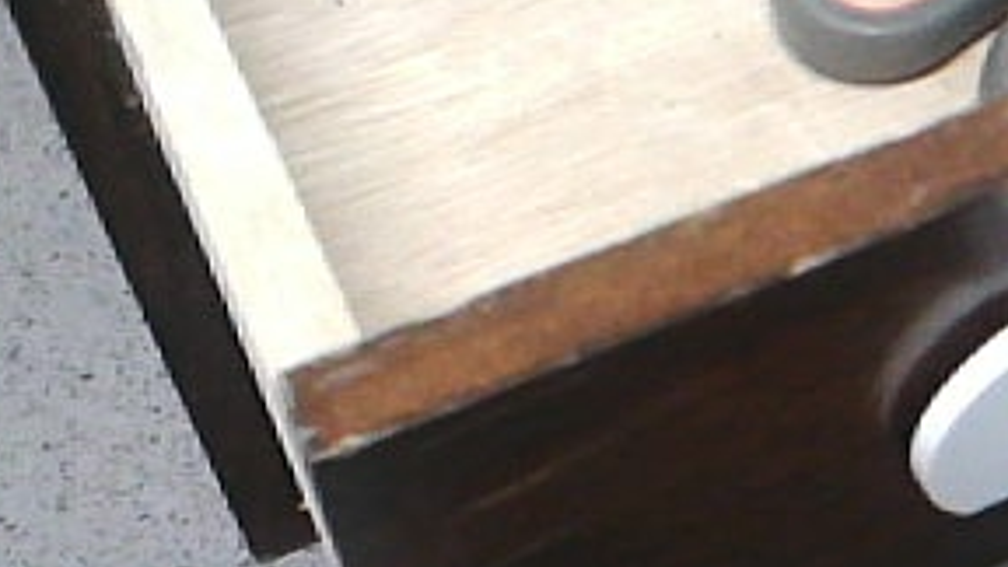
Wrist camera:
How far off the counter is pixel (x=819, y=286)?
approximately 184 millimeters
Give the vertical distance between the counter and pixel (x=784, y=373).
approximately 174 millimeters
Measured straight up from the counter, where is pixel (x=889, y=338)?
approximately 173 millimeters
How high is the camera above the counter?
approximately 296 millimeters
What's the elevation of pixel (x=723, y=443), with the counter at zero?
approximately 167 millimeters
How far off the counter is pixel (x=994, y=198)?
approximately 187 millimeters
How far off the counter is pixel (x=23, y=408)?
approximately 0 millimeters
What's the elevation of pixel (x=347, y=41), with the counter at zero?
approximately 116 millimeters
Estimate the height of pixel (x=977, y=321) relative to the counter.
approximately 171 millimeters
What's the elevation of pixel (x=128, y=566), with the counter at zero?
approximately 0 millimeters
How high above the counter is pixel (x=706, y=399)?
approximately 175 millimeters
